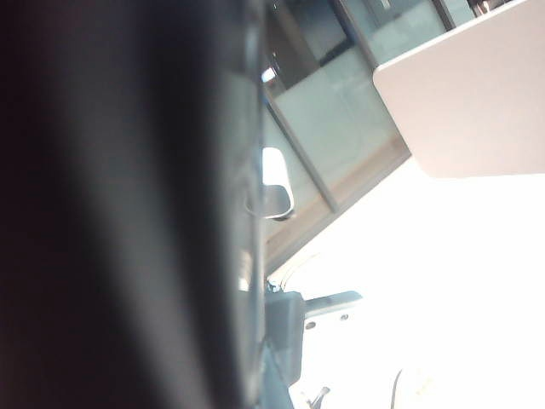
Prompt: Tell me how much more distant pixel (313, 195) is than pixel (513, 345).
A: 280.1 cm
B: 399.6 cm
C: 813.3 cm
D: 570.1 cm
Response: A

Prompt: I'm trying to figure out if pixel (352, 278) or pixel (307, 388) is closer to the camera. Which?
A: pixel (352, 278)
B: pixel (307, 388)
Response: B

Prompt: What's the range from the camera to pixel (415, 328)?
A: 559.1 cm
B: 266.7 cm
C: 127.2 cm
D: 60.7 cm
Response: D

